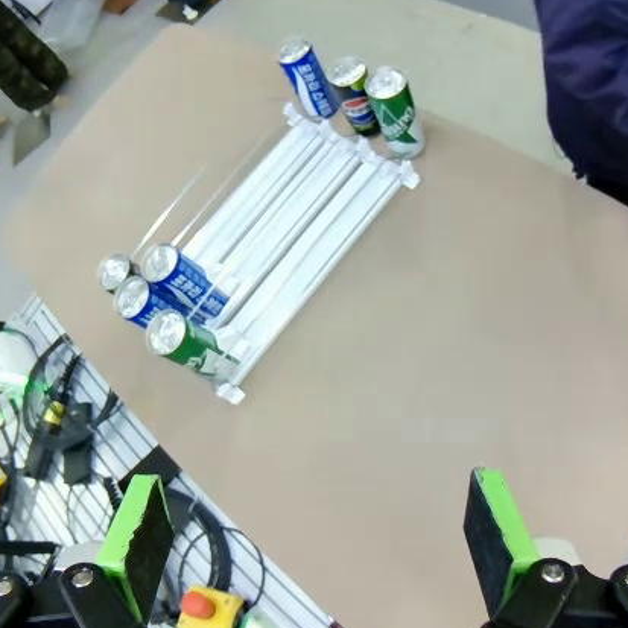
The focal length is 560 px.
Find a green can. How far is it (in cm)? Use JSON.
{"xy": [174, 338], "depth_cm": 58.3}
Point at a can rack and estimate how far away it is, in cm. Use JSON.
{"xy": [272, 242], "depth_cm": 74.9}
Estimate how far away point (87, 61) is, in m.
2.795
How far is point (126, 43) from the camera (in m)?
2.713
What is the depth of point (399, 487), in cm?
59.3
